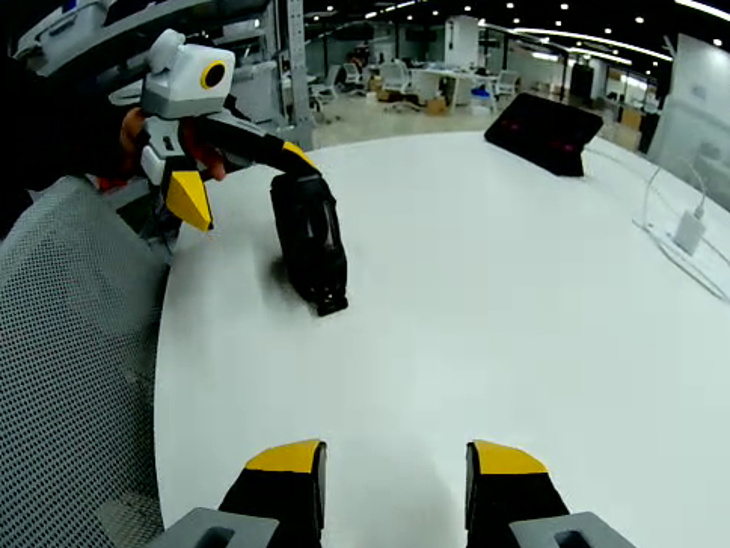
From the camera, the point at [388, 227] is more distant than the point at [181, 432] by 6.3 inches.
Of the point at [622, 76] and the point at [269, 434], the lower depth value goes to the point at [269, 434].
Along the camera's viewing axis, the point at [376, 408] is 6.7 inches out.
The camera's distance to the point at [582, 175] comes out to 17.5 inches.
